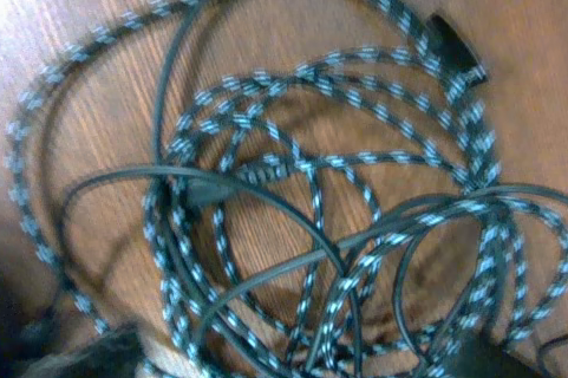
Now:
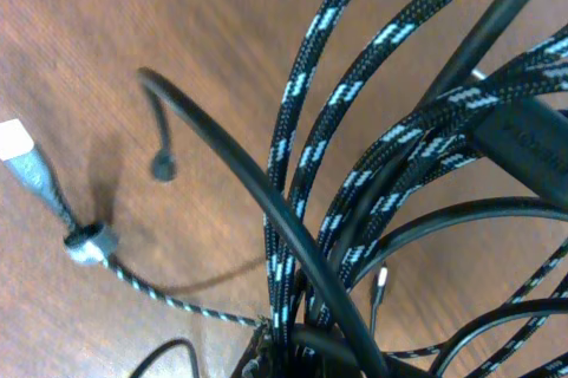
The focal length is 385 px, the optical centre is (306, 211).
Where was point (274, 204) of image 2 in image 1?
moved
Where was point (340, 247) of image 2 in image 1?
moved
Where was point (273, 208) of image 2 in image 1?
moved
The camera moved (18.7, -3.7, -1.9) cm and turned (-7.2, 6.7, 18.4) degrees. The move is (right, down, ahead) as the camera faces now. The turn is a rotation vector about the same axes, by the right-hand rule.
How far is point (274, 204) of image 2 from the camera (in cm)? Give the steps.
Match in image 1: it moved, so can't triangulate
Depth by eye ≈ 8.0 cm
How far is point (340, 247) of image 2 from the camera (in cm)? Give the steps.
Match in image 1: it moved, so can't triangulate
Depth by eye ≈ 9.3 cm
